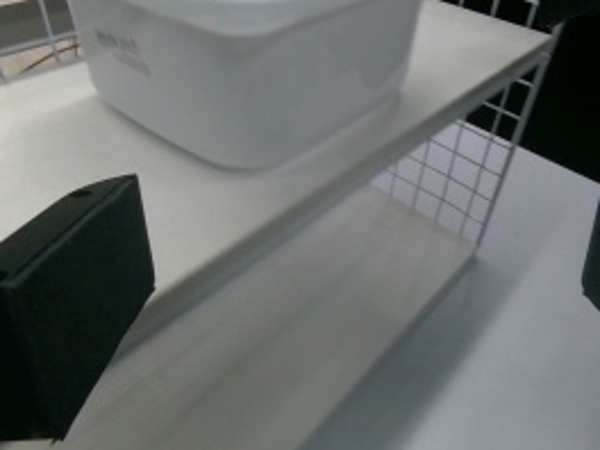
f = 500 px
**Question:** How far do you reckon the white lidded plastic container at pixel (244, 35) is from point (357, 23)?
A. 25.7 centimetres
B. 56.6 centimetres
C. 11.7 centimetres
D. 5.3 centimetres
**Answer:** D.

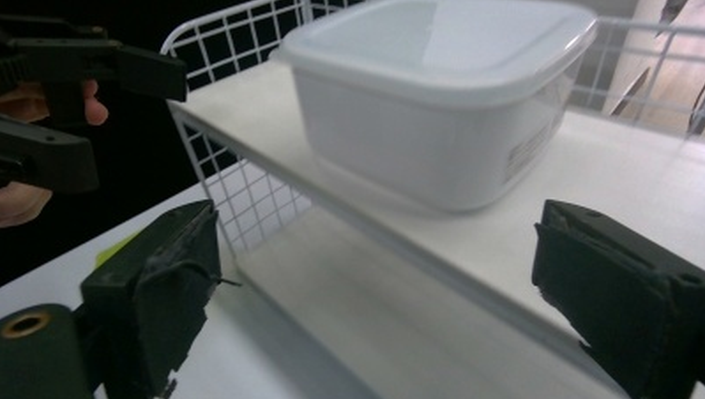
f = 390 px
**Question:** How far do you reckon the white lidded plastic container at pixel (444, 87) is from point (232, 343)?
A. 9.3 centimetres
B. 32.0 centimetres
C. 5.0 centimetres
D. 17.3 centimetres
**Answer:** B.

